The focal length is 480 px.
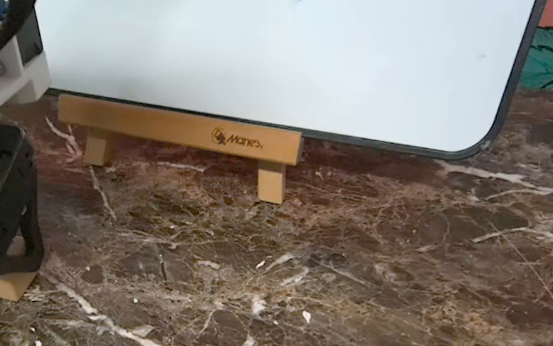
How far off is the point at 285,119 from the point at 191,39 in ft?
0.287

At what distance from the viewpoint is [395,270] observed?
0.342 metres

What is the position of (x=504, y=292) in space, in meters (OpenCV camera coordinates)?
(0.142, 0.074, 0.336)

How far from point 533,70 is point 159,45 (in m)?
0.394

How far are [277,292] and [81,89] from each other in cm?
21.9

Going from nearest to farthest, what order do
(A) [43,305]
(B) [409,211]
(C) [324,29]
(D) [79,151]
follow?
(A) [43,305] → (C) [324,29] → (B) [409,211] → (D) [79,151]

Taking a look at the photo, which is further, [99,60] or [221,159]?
[221,159]

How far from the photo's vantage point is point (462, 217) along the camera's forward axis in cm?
39.0

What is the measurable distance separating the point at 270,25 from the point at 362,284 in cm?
17.4

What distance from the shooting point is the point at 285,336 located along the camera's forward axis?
0.950 ft

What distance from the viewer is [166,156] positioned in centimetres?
42.7

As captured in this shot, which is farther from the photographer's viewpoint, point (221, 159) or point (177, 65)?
point (221, 159)

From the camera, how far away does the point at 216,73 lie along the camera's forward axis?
366mm

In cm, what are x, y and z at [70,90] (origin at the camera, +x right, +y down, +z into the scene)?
(-16.8, -6.4, 38.5)

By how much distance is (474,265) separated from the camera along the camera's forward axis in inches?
13.87

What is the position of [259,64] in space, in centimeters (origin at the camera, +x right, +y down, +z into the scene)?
(-1.5, -6.8, 36.1)

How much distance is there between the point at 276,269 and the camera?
0.332m

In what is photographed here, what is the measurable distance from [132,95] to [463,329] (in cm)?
27.5

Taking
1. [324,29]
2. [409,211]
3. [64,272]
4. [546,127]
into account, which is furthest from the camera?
[546,127]

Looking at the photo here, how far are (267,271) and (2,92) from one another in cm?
19.4

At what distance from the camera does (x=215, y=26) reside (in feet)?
1.190

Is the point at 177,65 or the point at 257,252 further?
the point at 177,65

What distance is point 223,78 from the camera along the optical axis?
0.366m
